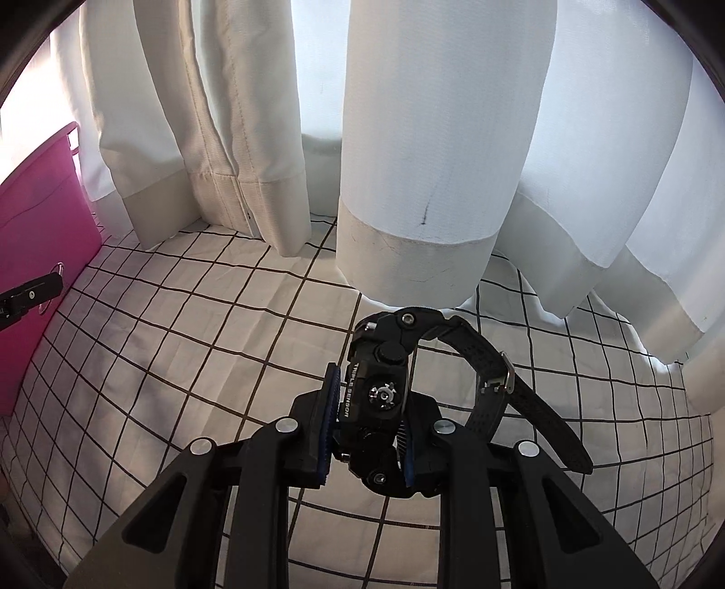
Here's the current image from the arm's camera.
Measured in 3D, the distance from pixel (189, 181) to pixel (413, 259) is 25.2 cm.
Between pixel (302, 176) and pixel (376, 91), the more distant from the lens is pixel (302, 176).
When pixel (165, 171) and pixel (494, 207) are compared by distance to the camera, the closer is pixel (494, 207).
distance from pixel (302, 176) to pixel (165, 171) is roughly 16.8 cm
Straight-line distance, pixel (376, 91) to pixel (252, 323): 16.7 cm.
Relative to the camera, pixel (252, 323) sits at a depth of 19.0 cm.
